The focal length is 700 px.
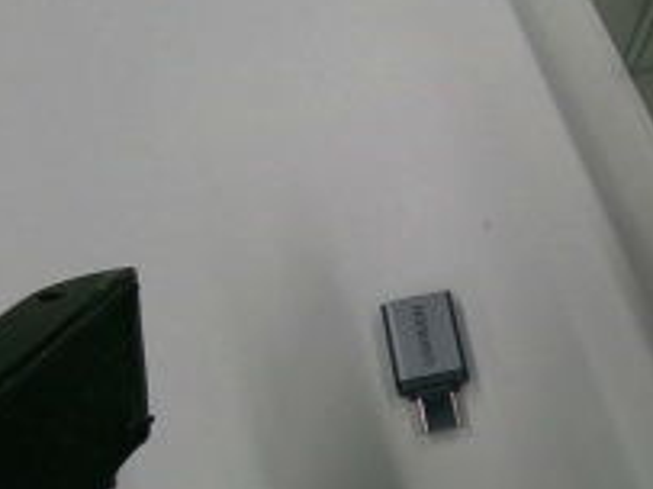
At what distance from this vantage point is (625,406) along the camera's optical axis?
0.134 metres

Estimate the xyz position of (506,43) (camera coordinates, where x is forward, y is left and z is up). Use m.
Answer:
(0.165, -0.044, 0.049)

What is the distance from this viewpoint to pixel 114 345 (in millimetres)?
85

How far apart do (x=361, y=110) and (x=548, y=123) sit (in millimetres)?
43

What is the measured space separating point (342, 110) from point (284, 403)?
0.068 m

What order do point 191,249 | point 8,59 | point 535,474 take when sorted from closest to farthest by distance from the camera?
point 535,474
point 191,249
point 8,59

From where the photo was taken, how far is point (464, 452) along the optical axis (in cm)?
13.5

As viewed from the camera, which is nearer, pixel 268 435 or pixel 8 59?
pixel 268 435

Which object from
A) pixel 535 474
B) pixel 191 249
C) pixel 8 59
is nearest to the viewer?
pixel 535 474

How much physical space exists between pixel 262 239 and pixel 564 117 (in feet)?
0.245

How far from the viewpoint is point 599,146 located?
153 millimetres

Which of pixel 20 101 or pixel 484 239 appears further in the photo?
pixel 20 101

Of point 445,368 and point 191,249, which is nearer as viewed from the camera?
point 445,368

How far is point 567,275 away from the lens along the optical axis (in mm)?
144

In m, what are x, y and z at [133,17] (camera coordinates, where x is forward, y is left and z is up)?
(0.181, 0.047, 0.057)

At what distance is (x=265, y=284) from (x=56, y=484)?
81 millimetres

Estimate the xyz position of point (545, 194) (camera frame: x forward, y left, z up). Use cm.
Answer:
(15.1, -4.9, 1.1)

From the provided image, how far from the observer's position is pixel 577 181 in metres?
0.151

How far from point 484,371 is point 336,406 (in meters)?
0.031

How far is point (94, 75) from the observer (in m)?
0.176

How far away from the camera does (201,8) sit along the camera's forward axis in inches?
7.07

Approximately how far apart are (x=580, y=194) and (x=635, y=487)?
0.062 meters

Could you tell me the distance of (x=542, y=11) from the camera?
167mm
